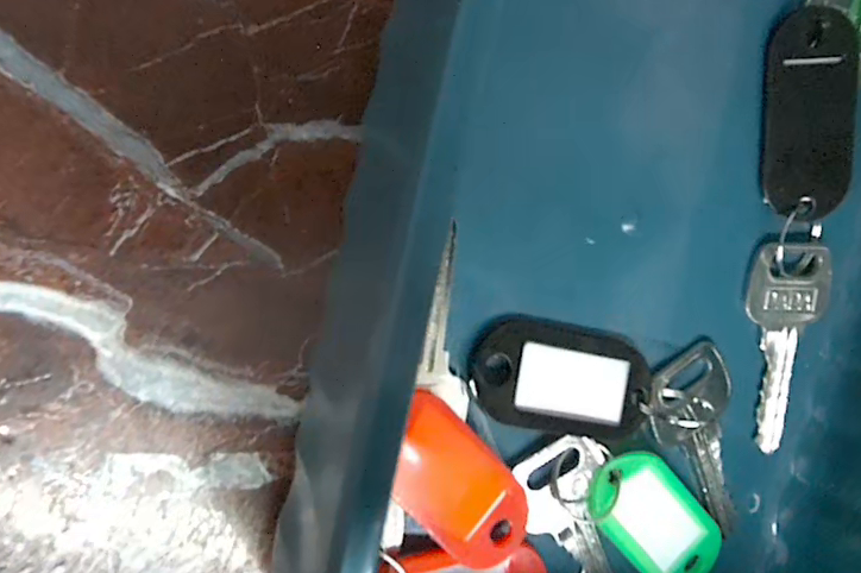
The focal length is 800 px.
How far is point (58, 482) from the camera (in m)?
0.159
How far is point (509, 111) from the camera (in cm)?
17.2
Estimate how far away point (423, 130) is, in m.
0.103
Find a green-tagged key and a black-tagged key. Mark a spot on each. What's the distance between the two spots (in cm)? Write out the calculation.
Green-tagged key: at (651, 514), depth ≈ 19.5 cm
Black-tagged key: at (817, 38), depth ≈ 19.1 cm
Offset in the image plane ≈ 11.4 cm
Depth offset = 19.5 - 19.1 = 0.4 cm
Distance = sqrt(offset in the image plane^2 + depth offset^2) = sqrt(11.4^2 + 0.4^2) = 11.4 cm
